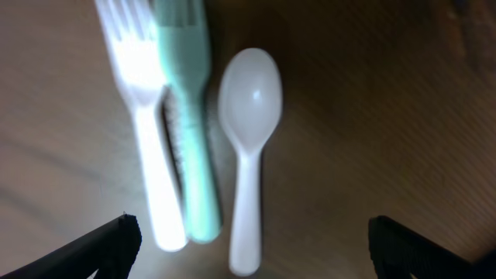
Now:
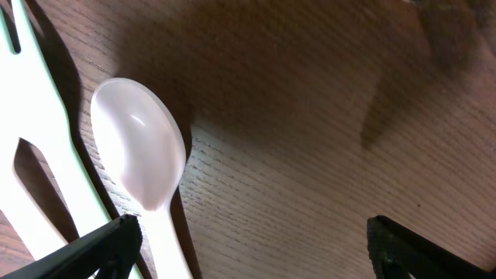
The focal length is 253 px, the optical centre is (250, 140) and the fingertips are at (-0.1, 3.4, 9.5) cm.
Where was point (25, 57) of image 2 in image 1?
[197, 28]
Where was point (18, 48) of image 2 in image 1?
[193, 22]
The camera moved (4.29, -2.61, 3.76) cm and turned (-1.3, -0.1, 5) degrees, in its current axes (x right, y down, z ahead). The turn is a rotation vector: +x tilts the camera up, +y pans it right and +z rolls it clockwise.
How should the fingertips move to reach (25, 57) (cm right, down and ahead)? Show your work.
In image 1: (197, 28)
Lens distortion: small
With the camera's turn undone = (197, 28) rotated by (1.3, 0.1, -5) degrees = (187, 26)
Disparity in x = 187 − 25 = 162 px
Pixels from centre = 187 − 250 = -63 px
Depth = (focal length × move right − pixels from centre × move ahead) ÷ disparity = (253 × 4.29 − (-63) × 3.76) ÷ 162 = (1085.37 − (-236.88)) ÷ 162 = 1322.25 ÷ 162 = 8.2 cm
Right of the camera = (x − centre x) × depth ÷ focal length = (25 − 250) × 8.2 ÷ 253 = -7.3 cm
Down from the camera = (y − centre y) × depth ÷ focal length = (57 − 140) × 8.2 ÷ 253 = -2.7 cm
Offset = (right, down, depth) − fingertips = (-7.3, -2.7, 8.2) − (-0.1, 3.4, 9.5) = (-7.2, -6.1, -1.3) cm
Would the fingertips close on that exact spot? no
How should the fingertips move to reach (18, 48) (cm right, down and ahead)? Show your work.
In image 1: (193, 22)
Lens distortion: small
With the camera's turn undone = (193, 22) rotated by (1.3, 0.1, -5) degrees = (182, 20)
Disparity in x = 182 − 18 = 164 px
Pixels from centre = 182 − 250 = -68 px
Depth = (focal length × move right − pixels from centre × move ahead) ÷ disparity = (253 × 4.29 − (-68) × 3.76) ÷ 164 = (1085.37 − (-255.68)) ÷ 164 = 1341.05 ÷ 164 = 8.2 cm
Right of the camera ≈ -7.7 cm
Down from the camera ≈ -3.0 cm
Offset = (right, down, depth) − fingertips = (-7.7, -3.0, 8.2) − (-0.1, 3.4, 9.5) = (-7.6, -6.4, -1.3) cm
Would the fingertips close on that exact spot? no
